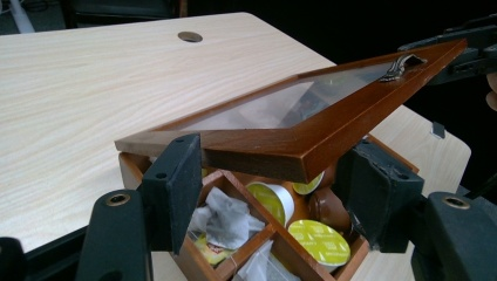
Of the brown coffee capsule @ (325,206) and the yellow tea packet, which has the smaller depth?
the yellow tea packet
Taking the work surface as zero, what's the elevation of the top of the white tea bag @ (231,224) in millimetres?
52 millimeters
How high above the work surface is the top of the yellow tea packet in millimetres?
47 millimeters
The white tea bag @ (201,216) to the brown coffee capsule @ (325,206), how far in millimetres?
118 millimeters
